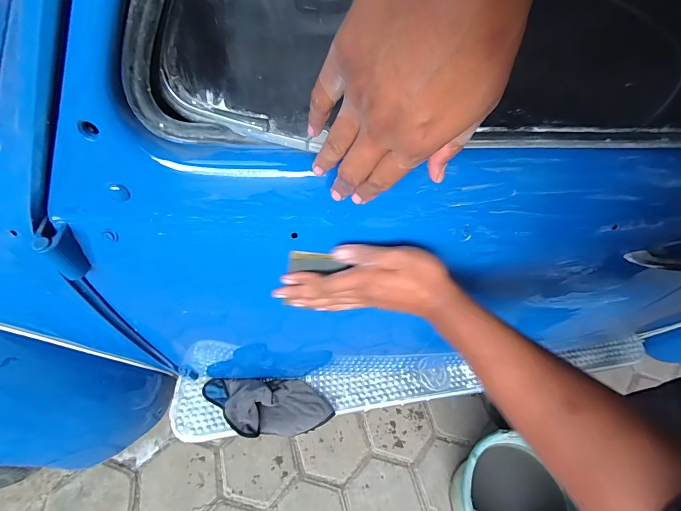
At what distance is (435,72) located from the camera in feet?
0.62

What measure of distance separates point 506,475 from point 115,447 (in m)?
0.95

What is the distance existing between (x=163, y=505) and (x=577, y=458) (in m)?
0.97

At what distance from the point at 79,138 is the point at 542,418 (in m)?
0.48

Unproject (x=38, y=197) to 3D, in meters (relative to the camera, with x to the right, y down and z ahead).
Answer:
(-0.304, -0.059, 0.346)

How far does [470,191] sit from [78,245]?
17.95 inches

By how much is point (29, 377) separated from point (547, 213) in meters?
0.81

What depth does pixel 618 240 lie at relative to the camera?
0.47 meters

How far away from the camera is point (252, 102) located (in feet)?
1.11

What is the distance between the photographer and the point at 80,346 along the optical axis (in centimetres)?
61.1

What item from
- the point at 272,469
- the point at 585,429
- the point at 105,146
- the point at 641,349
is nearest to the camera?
the point at 585,429

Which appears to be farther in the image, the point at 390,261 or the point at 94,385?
the point at 94,385

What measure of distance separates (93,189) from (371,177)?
28.8cm

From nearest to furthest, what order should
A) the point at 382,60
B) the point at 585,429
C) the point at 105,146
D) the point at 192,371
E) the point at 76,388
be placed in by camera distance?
the point at 382,60 → the point at 585,429 → the point at 105,146 → the point at 76,388 → the point at 192,371

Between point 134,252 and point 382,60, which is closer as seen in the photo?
point 382,60

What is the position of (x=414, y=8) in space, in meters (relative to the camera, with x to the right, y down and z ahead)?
(0.038, -0.126, 0.175)

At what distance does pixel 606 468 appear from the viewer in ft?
0.85

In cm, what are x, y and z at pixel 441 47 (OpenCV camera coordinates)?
(5.3, -10.9, 17.9)

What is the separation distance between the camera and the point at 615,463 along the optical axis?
0.852ft

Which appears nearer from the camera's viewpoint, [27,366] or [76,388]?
[27,366]

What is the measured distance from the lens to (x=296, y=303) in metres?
0.49

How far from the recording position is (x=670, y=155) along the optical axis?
41.8 cm

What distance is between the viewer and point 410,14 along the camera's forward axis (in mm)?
178
